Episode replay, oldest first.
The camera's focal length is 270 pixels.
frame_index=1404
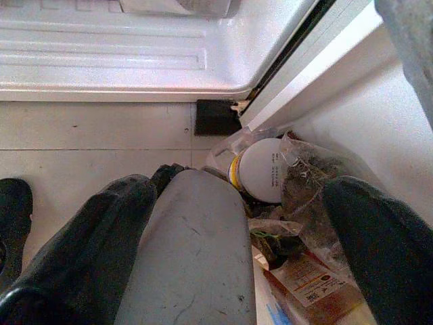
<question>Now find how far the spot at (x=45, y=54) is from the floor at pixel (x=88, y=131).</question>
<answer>Looks like 13.2 centimetres.</answer>
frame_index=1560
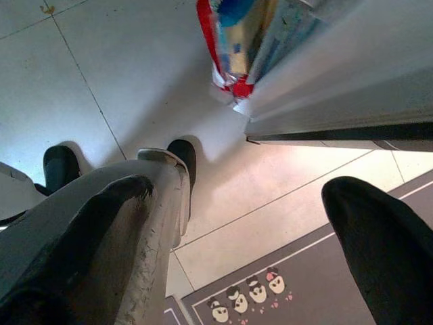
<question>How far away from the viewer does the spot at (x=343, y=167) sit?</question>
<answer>Its depth is about 65.8 centimetres.</answer>
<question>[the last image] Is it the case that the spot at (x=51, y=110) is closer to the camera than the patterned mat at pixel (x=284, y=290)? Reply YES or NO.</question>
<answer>YES</answer>
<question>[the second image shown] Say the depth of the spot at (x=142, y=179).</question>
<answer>The camera is 10.3 centimetres from the spot at (x=142, y=179).</answer>
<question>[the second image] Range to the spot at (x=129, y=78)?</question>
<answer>About 57.7 centimetres from the camera.</answer>
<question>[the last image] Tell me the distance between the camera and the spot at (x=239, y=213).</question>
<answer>Estimated at 65.5 centimetres.</answer>
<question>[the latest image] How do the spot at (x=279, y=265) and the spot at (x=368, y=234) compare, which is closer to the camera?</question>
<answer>The spot at (x=368, y=234), by the look of it.</answer>
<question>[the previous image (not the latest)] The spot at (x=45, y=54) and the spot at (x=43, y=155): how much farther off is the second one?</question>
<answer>Just about 6.5 centimetres.</answer>
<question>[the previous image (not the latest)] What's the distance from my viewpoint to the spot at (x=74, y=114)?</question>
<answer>About 46.5 centimetres.</answer>
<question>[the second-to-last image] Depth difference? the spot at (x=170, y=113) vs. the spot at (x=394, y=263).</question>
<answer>41.6 centimetres more distance.</answer>
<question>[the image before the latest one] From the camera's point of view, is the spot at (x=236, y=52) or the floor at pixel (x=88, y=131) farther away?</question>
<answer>The more distant is the floor at pixel (x=88, y=131).</answer>
